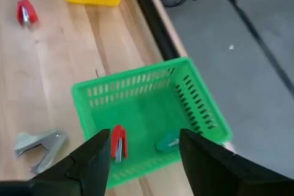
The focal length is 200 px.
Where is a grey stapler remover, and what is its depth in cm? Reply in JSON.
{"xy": [38, 142], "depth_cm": 22.5}
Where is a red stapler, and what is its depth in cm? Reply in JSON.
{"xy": [117, 143], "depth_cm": 23.8}
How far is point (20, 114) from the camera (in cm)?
25.5
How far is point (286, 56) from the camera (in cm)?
153.7
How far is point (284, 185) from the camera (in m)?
0.044
